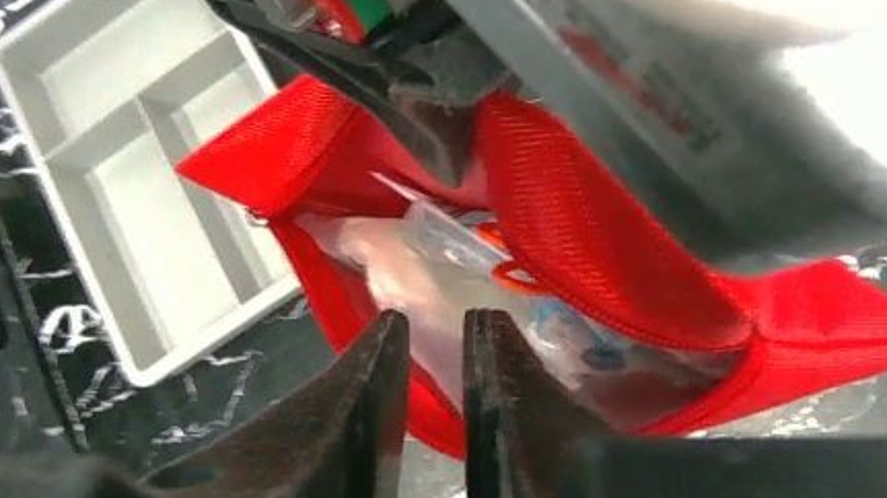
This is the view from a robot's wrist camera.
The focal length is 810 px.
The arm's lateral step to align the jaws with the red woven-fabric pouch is 37 mm to the right.
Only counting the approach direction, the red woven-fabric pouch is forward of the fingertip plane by 8 mm.
